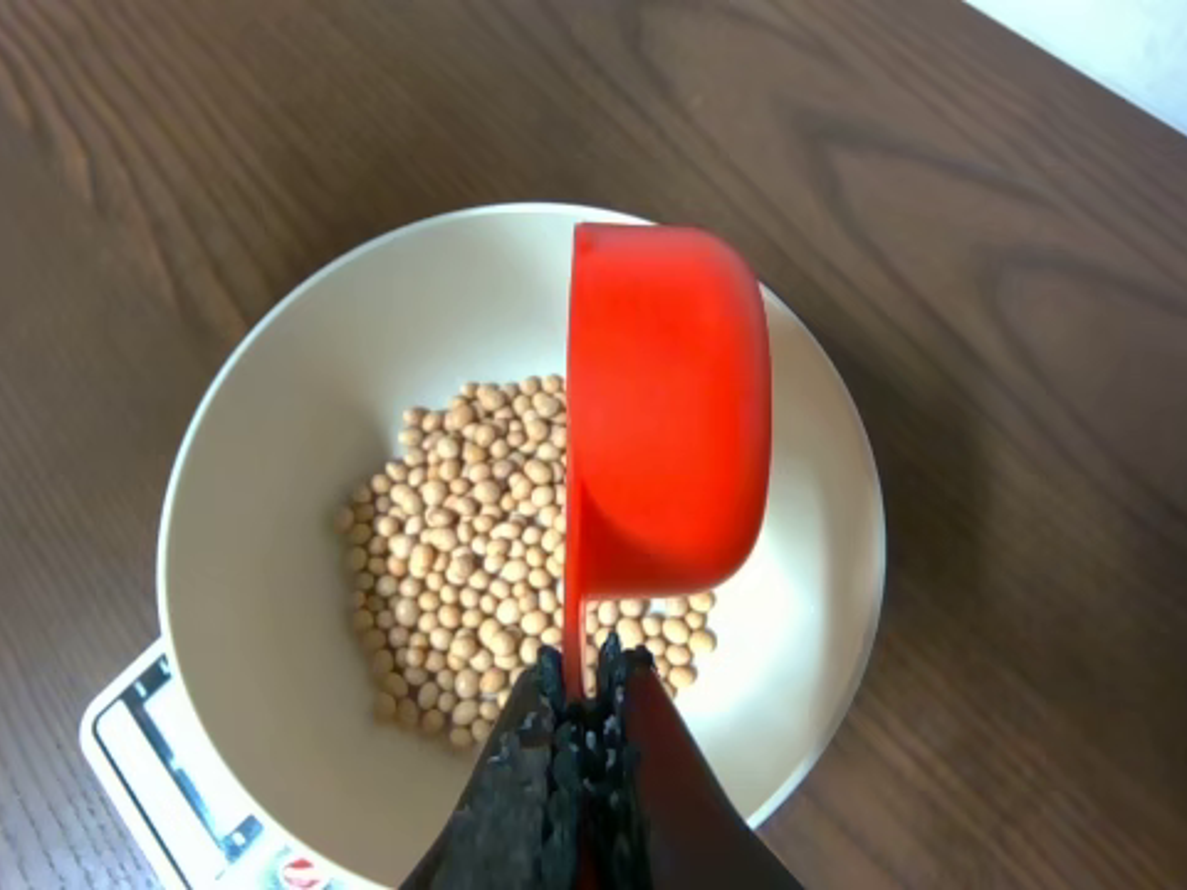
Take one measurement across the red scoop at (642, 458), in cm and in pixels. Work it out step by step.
Real size ~ 2.5 cm
Edge pixels: (566, 458), (769, 460)
Apparent size = sqrt((769 - 566)**2 + (460 - 458)**2) = 203 px
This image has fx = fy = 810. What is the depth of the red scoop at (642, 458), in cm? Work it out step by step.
Distance from the camera = focal length * real size / apparent size = 810 * 2.5 / 203 = 10.0 cm
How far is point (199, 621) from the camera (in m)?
0.19
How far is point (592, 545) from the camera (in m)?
0.10
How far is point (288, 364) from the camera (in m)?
0.22
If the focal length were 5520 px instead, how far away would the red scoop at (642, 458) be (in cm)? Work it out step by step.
Distance from the camera = focal length * real size / apparent size = 5520 * 2.5 / 203 = 68.0 cm
